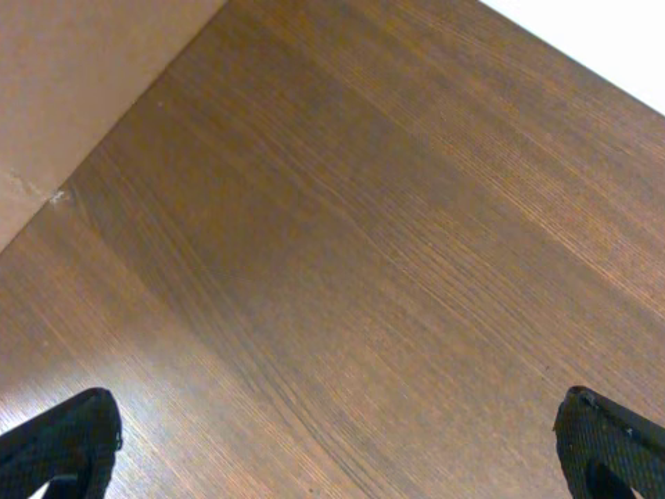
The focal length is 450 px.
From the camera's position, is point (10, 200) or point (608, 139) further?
point (10, 200)

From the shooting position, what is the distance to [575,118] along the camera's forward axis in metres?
0.403

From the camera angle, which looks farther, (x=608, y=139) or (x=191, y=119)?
(x=191, y=119)

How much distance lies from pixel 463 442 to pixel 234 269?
10.03 inches

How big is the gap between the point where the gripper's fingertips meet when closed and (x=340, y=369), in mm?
311

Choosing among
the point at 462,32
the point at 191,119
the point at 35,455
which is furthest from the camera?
the point at 191,119

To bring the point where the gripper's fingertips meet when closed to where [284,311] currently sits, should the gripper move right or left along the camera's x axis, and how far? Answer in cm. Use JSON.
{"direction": "left", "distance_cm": 4.5}

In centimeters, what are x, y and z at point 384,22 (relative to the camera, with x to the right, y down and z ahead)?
(5.3, -23.2, 45.8)

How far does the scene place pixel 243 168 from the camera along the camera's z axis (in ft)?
1.488

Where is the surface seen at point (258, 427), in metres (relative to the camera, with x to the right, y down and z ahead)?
(-0.066, 0.158, 0.400)

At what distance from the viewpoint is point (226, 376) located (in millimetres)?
415

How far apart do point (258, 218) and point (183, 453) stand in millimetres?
226

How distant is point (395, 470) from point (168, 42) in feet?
1.554

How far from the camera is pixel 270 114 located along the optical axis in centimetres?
46.0

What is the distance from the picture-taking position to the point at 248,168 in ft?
1.484

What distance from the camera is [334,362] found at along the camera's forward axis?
39.9 centimetres

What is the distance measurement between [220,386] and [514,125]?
362mm

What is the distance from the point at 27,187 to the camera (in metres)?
0.457

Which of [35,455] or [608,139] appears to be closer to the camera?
[35,455]

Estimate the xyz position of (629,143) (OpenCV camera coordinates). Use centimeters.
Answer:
(26.4, -9.4, 39.0)

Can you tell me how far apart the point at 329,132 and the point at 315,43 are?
0.336ft

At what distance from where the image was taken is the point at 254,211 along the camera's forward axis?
442mm

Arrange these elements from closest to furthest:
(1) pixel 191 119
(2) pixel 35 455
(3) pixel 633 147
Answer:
(2) pixel 35 455
(3) pixel 633 147
(1) pixel 191 119

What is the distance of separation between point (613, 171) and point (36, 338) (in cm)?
57.3

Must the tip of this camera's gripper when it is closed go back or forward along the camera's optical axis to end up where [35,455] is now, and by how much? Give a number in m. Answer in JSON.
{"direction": "back", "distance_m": 0.024}

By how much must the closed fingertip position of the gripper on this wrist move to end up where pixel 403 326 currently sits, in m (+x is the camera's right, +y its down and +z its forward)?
(0.061, 0.034, 0.300)

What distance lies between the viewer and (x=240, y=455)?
39.8 cm
